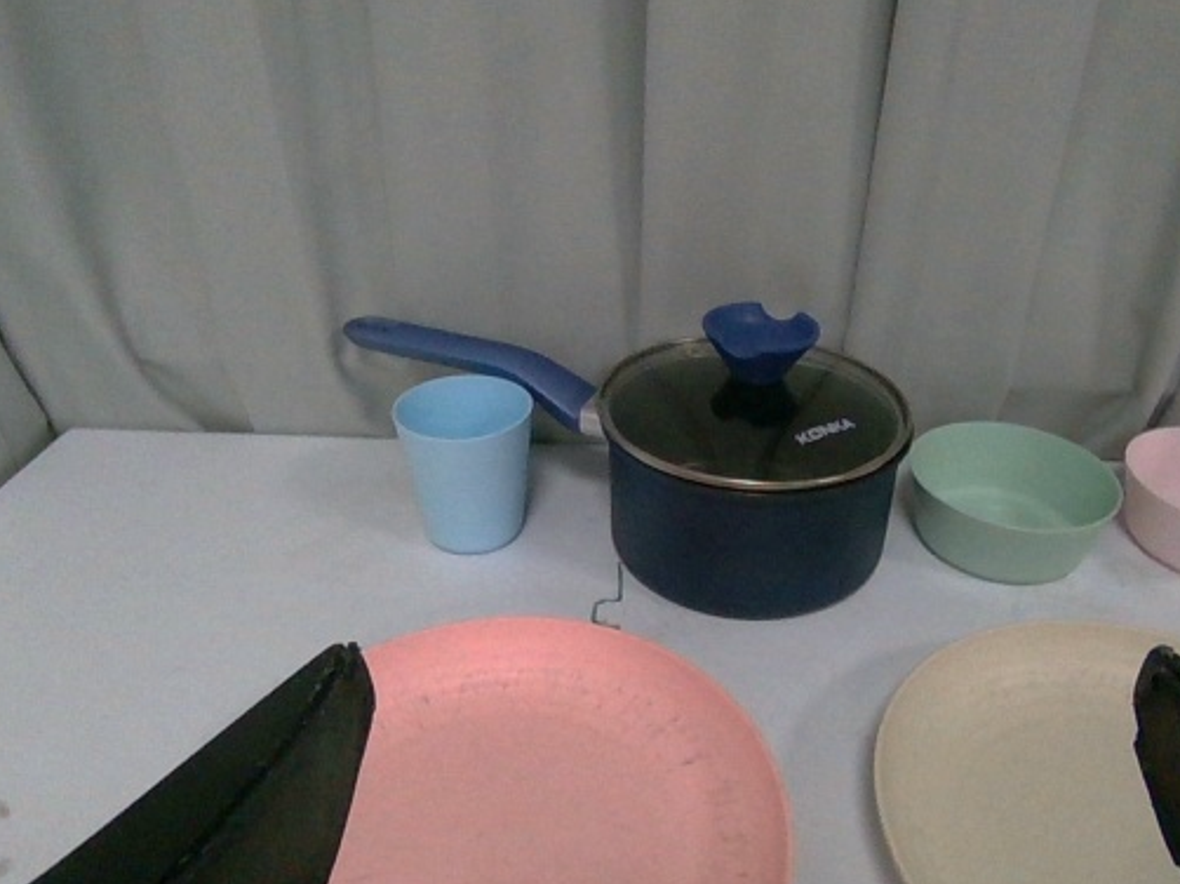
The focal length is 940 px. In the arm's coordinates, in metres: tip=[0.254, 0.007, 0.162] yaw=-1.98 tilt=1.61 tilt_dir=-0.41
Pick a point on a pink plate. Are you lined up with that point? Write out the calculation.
Pink plate: pixel (558, 821)
Where the gripper would land if it went straight down: below the image
Offset right in the image ≈ -0.036 m
Offset up in the image ≈ 0.188 m
Image right, in the arm's axes = (cos(yaw), sin(yaw)) = (cos(-1.98), sin(-1.98)) = (-0.398, -0.917)
Image up, in the arm's axes = (-sin(yaw), cos(yaw)) = (0.917, -0.398)
Move = offset right × image right + offset up × image up = -0.036 × (-0.398, -0.917) + 0.188 × (0.917, -0.398) = (0.187, -0.042) m
Target = tip + move = (0.254, 0.007) + (0.187, -0.042) = (0.441, -0.035) m
Length of the move = √(0.187² + (-0.042)²) = 0.192 m
Lined up (within 0.02 m)? 0.192 ≥ 0.02, so no
